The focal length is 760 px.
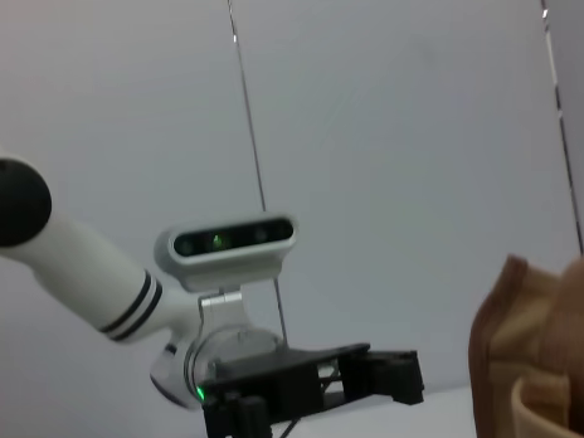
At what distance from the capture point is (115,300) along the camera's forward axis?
0.575 m

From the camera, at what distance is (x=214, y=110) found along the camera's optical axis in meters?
0.925

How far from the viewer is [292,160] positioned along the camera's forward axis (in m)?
0.947

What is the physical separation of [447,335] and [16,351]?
20.90 inches

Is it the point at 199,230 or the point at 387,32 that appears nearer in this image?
the point at 199,230

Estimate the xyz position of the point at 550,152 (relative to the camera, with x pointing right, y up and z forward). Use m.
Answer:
(0.344, 0.088, 1.016)

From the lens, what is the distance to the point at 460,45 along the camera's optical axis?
0.983 metres

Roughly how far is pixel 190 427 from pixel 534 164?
1.822ft

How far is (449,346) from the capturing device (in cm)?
100.2

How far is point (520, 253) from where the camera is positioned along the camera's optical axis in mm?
1016

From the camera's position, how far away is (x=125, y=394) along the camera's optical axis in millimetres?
903

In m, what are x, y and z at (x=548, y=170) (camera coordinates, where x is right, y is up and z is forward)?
(0.341, 0.065, 1.016)

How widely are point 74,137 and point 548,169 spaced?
1.992 feet

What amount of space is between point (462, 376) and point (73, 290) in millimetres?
608

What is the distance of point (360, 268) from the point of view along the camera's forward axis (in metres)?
0.972

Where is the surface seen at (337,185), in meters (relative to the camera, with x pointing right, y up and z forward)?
(0.058, 0.042, 0.960)

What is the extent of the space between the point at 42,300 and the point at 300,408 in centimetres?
49.4

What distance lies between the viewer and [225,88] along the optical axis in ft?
3.040

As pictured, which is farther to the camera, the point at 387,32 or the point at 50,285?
the point at 387,32

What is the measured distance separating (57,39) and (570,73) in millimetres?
638

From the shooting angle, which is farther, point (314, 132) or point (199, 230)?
point (314, 132)
